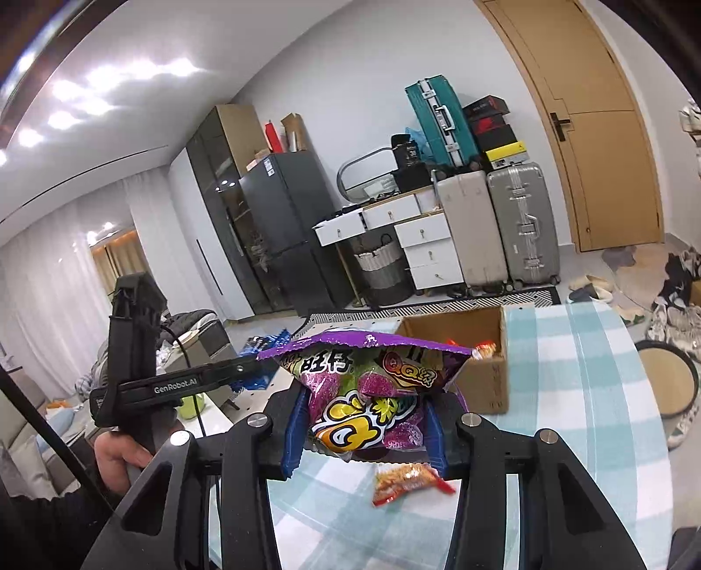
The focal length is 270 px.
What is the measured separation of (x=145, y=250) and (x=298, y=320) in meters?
2.821

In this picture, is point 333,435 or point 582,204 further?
point 582,204

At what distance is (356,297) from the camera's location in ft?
8.744

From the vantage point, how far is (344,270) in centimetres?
265.6

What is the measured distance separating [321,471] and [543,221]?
72.88 inches

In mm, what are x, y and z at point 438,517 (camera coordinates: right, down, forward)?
(101, 284, 263)

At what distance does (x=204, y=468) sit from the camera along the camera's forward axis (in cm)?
5.9

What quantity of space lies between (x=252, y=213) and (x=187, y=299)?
79.51 inches

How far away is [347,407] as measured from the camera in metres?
0.093

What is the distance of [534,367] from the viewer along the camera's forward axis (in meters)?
0.439

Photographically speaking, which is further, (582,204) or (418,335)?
(582,204)

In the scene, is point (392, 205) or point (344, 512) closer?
point (344, 512)

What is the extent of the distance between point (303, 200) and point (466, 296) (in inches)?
69.23

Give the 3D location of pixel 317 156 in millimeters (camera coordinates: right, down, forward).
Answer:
(-497, -1624, 2633)

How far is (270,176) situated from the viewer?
2.337 meters

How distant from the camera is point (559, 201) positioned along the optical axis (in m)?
1.737

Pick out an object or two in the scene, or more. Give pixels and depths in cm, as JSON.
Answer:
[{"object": "box", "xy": [491, 377], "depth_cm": 37.7}, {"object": "purple candy bag", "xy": [359, 386], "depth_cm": 9.5}]

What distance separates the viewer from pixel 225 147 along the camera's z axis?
253.7cm
